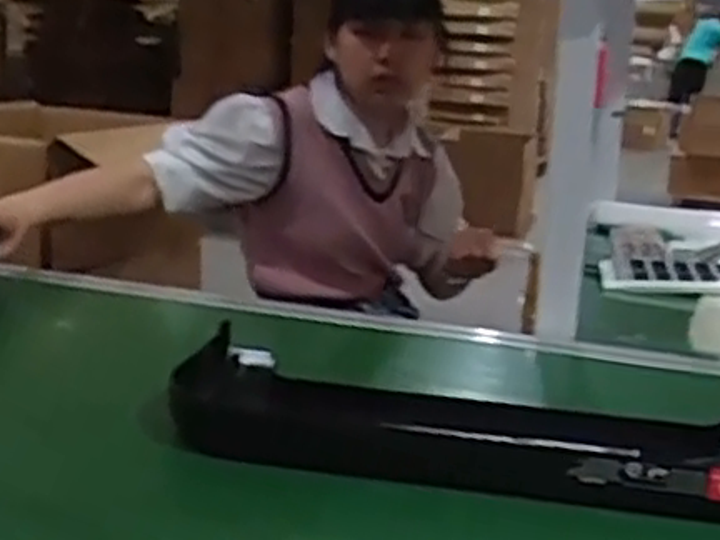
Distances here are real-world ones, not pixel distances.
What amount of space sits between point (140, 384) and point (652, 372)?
0.52 meters

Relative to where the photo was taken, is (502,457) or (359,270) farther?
(359,270)

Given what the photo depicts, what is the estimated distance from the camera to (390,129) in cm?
156.8

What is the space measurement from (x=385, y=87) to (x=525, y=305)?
5.078 ft

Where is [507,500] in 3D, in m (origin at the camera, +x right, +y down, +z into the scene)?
(0.104, 0.163, 0.729)

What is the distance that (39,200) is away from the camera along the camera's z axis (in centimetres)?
126.6

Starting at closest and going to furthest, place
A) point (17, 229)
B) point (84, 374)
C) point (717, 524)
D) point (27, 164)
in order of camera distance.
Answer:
point (717, 524), point (84, 374), point (17, 229), point (27, 164)

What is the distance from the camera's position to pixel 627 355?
104.5 centimetres

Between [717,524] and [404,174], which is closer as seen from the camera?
[717,524]

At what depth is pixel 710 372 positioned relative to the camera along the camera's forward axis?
3.351ft

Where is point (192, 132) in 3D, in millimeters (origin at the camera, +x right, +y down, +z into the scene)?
(-235, -193, 1478)

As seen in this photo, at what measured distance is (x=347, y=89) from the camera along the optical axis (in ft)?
4.96

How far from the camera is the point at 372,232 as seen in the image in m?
1.63

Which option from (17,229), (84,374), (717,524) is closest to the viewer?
(717,524)

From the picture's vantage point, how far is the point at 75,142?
2086 mm

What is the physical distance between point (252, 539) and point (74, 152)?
1561 millimetres

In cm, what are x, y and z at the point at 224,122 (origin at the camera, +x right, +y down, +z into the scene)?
(-19.4, -21.1, 150.1)

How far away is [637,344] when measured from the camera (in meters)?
1.06

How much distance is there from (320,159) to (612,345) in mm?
635

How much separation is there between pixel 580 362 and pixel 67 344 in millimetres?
541

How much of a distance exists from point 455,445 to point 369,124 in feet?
2.94

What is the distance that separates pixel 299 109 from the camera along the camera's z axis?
1.52 m

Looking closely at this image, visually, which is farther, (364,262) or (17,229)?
(364,262)
